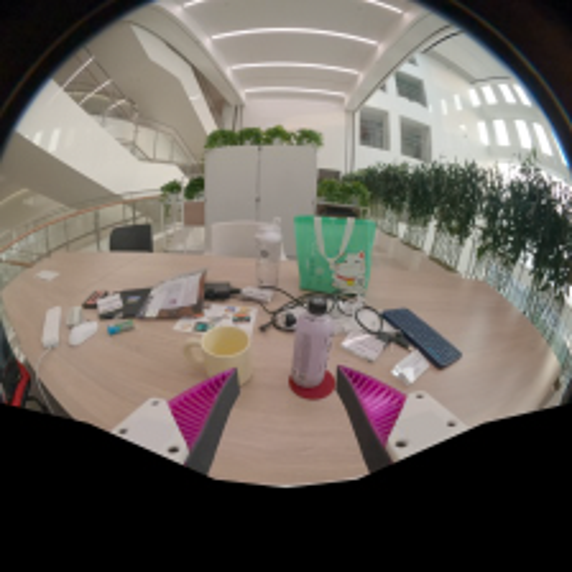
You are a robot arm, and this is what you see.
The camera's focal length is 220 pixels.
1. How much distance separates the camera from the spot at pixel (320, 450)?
Around 0.9 feet.
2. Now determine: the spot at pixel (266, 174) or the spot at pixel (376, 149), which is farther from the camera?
The spot at pixel (376, 149), I'd say.
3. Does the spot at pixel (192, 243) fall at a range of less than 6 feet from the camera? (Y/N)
N.
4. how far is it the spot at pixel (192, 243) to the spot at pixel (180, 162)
Roughly 10.7 feet in a straight line.
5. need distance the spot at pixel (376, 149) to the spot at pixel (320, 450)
The distance is about 22.9 feet.
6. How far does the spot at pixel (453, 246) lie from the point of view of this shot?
The depth is 7.8 feet.
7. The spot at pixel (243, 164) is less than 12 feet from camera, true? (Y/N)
Y.
